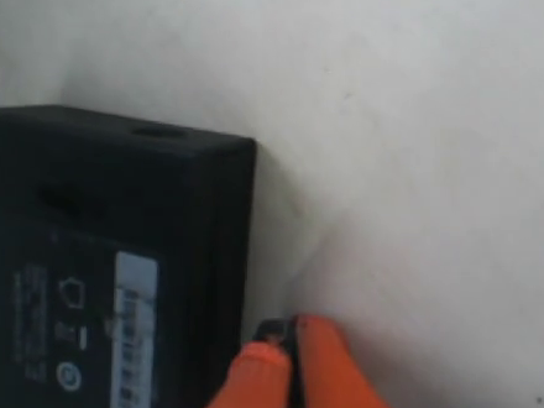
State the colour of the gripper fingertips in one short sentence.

The gripper fingertips are orange-red.

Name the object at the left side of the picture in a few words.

A black box-shaped electronic device

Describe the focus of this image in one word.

Blurry

Give me the range from the camera to the point at (226, 257). No need to be exact.

The point at (226, 257) sits about 11 cm away.

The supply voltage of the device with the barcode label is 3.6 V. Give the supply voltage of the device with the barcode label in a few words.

3.6 V

What depth would a depth sensor at the camera report for the black network box at pixel (92, 301)? No need to be exact.

Around 11 cm.

